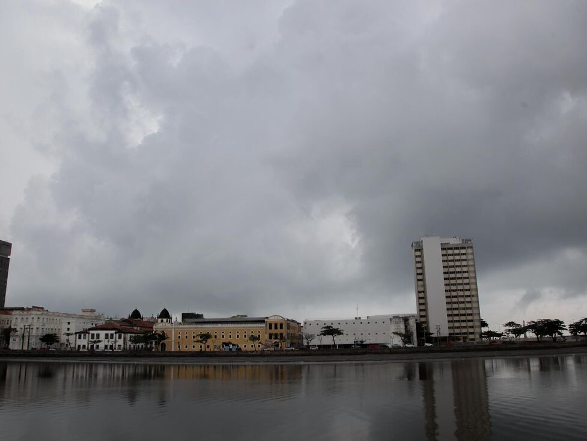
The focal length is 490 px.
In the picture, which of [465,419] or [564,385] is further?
[564,385]

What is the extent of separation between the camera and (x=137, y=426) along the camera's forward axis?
28567 mm

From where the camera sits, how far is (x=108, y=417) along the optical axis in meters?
31.4

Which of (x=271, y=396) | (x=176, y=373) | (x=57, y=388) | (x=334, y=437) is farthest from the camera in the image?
(x=176, y=373)

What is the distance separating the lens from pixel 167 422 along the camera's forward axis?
97.3ft

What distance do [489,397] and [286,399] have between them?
15164mm

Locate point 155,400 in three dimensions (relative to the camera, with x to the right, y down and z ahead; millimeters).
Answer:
(-11080, 14484, 39056)

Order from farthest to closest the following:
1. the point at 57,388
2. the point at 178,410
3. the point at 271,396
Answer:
the point at 57,388 → the point at 271,396 → the point at 178,410

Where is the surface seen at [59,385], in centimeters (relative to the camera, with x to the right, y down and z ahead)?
(-2488, 1762, 5143)

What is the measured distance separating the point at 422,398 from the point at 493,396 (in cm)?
547

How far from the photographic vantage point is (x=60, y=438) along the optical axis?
83.1ft

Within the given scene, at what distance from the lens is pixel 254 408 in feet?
112

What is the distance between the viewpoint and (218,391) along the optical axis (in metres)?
44.9

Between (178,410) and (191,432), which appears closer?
(191,432)

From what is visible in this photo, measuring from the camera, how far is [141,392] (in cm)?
4477

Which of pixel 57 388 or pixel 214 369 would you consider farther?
pixel 214 369

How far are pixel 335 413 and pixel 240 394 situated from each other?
12889 mm

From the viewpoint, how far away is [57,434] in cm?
2630

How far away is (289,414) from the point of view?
103 ft

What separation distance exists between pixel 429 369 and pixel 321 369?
15.5 meters

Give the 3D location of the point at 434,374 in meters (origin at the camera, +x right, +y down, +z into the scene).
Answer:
(16.46, 18.00, 57.41)

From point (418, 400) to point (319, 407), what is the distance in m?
7.80

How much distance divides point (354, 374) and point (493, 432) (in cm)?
3697
